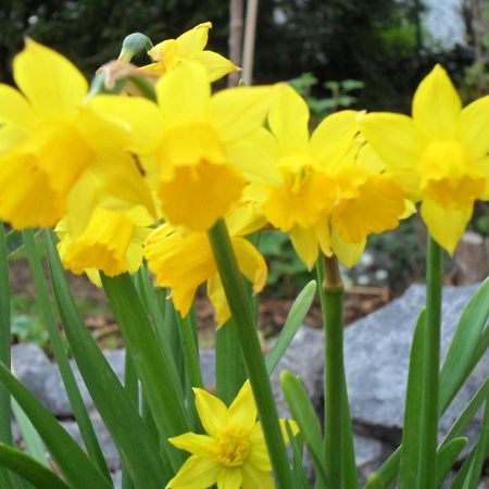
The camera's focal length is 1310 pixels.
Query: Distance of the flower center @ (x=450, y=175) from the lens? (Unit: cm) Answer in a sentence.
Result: The flower center @ (x=450, y=175) appears at a camera distance of 45.4 cm.
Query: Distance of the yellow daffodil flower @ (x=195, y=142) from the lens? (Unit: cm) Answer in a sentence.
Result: The yellow daffodil flower @ (x=195, y=142) appears at a camera distance of 42.9 cm.
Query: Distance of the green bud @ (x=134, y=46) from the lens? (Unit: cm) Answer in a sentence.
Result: The green bud @ (x=134, y=46) appears at a camera distance of 54.2 cm.
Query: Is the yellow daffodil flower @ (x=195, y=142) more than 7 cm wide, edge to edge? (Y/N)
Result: N.
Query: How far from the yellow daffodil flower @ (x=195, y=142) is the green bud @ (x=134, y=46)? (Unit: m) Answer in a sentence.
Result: distance from the green bud @ (x=134, y=46) to the yellow daffodil flower @ (x=195, y=142) is roughly 0.126 m
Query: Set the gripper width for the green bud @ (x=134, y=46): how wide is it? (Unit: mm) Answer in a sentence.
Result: The width across the green bud @ (x=134, y=46) works out to 8 mm.
